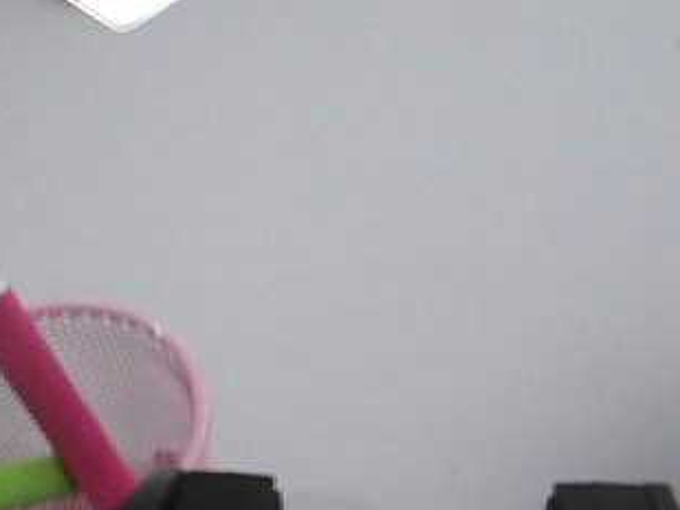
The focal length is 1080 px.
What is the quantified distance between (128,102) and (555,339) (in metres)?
0.231

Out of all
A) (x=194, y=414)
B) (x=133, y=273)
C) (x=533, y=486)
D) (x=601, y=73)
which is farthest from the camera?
(x=601, y=73)

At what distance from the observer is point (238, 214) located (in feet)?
1.553

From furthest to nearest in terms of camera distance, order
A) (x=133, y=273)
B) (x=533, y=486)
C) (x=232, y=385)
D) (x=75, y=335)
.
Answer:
(x=133, y=273) > (x=232, y=385) > (x=533, y=486) > (x=75, y=335)

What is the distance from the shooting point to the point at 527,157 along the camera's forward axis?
48.4cm

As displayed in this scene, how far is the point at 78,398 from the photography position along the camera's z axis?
328 millimetres

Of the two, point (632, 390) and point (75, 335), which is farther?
point (632, 390)

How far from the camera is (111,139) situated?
50.3 centimetres

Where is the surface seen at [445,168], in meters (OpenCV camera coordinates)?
(0.047, -0.039, 0.483)

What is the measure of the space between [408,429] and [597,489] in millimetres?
300

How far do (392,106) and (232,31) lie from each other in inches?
3.72

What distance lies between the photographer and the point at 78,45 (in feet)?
1.777

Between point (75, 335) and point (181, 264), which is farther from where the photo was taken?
point (181, 264)

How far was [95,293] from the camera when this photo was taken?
45.1cm

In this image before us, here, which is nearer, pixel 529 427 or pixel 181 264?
pixel 529 427

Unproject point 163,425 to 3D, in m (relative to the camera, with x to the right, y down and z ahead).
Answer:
(-0.055, 0.053, 0.339)

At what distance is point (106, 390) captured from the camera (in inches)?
13.54

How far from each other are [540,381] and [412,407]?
0.051 metres

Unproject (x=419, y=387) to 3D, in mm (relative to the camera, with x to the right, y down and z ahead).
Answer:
(31, 52, 416)

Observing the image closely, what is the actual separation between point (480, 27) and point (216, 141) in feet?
0.476

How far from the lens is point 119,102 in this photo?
1.698ft

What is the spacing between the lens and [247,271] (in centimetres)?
45.4

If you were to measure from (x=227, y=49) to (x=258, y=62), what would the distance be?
1.8 centimetres
